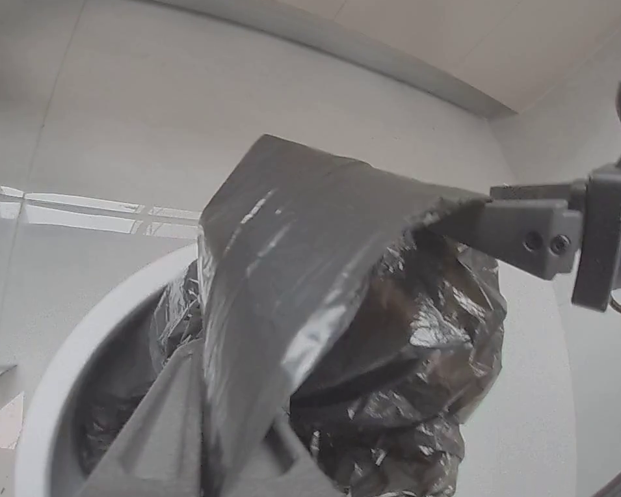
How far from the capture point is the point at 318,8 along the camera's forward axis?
542 mm

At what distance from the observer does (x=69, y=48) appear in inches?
14.56

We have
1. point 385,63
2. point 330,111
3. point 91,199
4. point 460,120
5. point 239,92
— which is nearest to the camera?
point 91,199

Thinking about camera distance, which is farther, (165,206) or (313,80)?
(313,80)

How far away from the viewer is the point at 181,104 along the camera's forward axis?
1.499 ft

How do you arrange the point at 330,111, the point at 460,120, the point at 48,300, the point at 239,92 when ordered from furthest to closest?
1. the point at 460,120
2. the point at 330,111
3. the point at 239,92
4. the point at 48,300

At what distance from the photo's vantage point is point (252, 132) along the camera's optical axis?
0.516 metres

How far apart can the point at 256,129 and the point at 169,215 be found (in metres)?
0.222

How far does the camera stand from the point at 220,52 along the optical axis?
21.24 inches

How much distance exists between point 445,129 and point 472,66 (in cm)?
18.1

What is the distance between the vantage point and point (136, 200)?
0.377 metres

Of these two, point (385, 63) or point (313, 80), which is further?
point (385, 63)

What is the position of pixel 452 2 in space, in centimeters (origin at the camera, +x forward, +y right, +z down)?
(57.0, 32.5, -46.8)

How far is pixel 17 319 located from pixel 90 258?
4.19 inches

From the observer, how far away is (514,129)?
1070 millimetres

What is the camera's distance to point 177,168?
422 mm

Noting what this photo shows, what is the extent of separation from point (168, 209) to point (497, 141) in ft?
3.641

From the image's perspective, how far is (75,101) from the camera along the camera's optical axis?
36.0 cm

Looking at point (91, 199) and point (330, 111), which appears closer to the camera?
point (91, 199)

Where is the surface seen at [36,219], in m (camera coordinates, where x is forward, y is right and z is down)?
(0.298, -0.309, -0.020)

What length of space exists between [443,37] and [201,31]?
53.5 cm

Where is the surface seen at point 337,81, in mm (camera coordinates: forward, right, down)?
(697, 75, -362)

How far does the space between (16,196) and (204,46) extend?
17.03 inches
